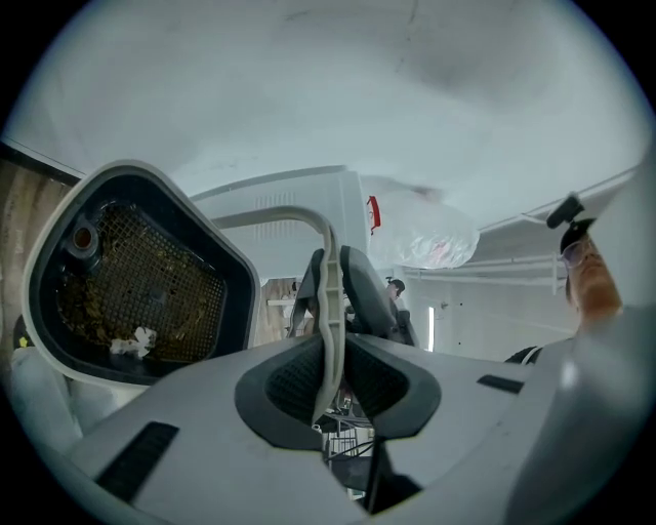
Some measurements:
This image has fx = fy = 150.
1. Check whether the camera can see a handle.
yes
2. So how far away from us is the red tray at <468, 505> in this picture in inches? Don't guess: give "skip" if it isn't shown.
skip
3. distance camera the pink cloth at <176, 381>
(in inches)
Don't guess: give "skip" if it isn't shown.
skip
